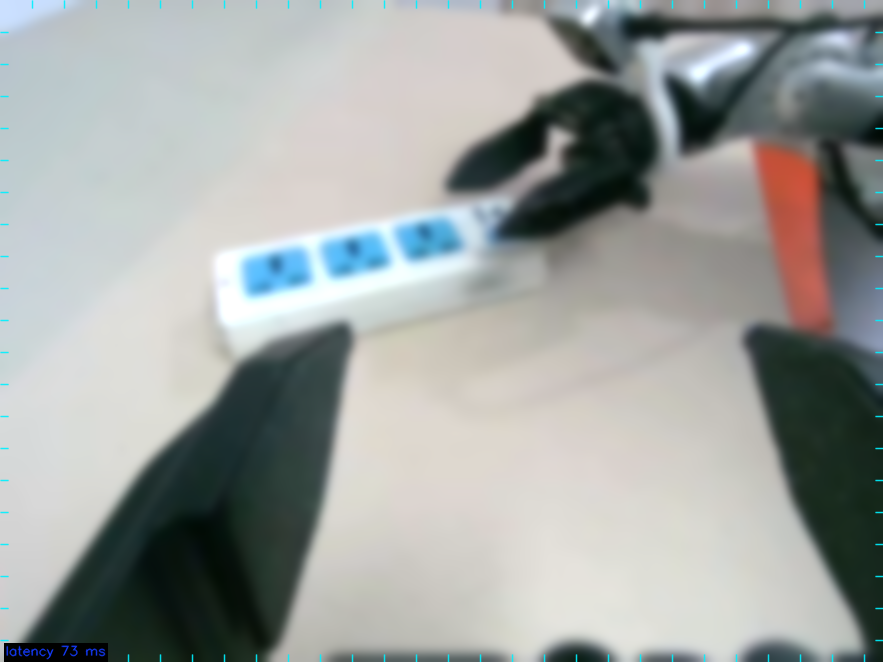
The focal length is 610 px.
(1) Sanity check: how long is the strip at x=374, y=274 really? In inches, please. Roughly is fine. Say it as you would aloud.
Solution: Seven inches
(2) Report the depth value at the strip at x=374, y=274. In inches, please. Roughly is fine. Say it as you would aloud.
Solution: Twelve inches
